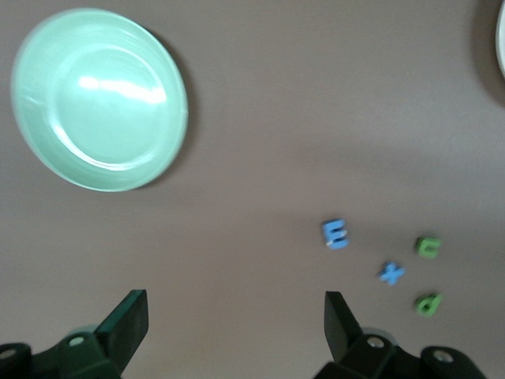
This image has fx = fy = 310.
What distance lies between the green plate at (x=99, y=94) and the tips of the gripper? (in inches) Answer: 12.6 in
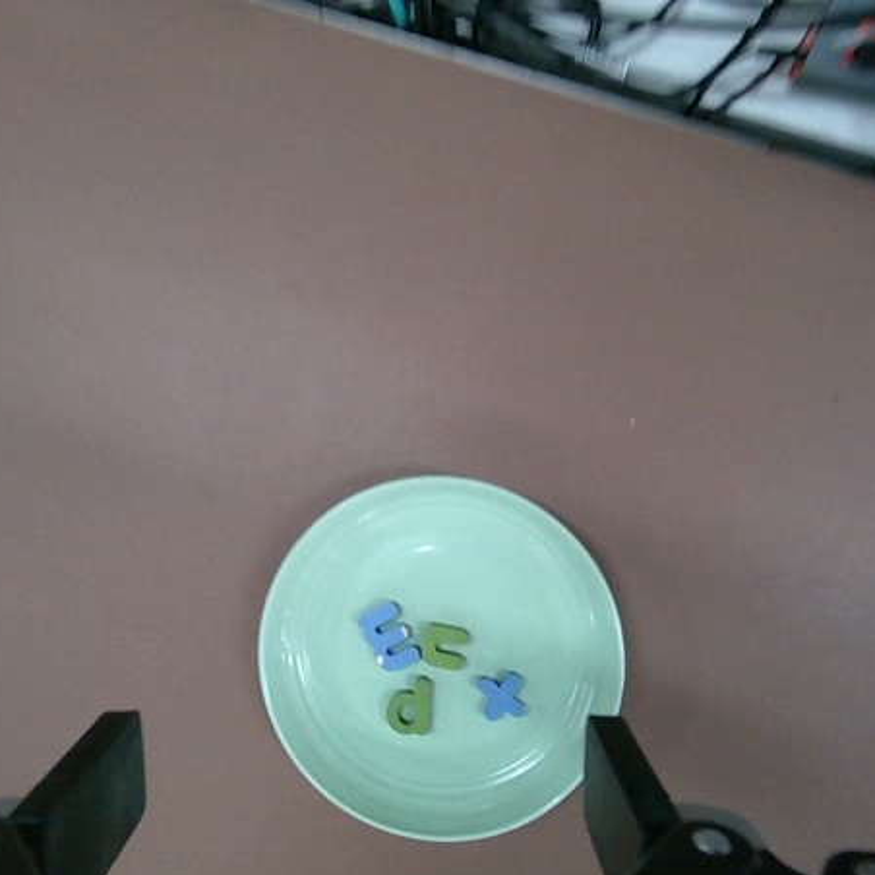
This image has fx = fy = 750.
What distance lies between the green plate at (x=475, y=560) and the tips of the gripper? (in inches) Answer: 10.6 in
